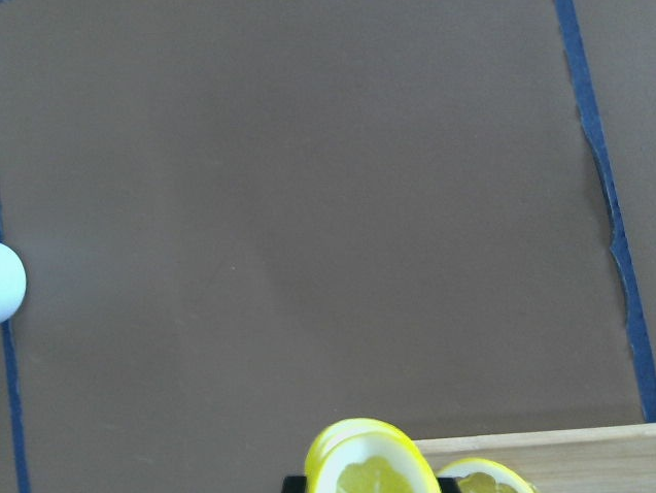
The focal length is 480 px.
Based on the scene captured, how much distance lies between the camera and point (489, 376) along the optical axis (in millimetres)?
269

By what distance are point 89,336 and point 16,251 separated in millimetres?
84

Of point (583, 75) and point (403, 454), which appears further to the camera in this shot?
point (583, 75)

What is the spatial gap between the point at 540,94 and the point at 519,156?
0.122ft

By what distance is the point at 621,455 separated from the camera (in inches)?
9.40

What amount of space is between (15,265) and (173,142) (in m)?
0.138

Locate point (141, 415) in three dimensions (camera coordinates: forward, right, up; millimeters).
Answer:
(313, -122, -110)

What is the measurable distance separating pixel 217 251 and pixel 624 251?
0.779ft

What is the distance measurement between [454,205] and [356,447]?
0.550 feet

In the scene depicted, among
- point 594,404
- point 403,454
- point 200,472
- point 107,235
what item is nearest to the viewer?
point 403,454

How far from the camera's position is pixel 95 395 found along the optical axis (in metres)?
0.320

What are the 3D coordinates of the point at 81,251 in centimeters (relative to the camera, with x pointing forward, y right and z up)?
(32.8, -16.9, -0.3)

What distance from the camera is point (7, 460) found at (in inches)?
13.02

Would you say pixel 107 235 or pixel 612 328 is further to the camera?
pixel 107 235

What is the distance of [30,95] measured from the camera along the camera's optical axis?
34.3 cm

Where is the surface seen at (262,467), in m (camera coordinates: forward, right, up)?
(0.294, -0.041, -0.136)

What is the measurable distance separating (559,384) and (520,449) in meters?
0.042

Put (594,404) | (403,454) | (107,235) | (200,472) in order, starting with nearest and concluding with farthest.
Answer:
(403,454), (594,404), (200,472), (107,235)

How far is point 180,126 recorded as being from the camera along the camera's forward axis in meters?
0.317

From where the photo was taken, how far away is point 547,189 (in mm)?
268

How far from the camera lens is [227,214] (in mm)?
307

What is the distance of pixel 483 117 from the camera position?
277 millimetres

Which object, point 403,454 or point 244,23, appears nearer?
point 403,454
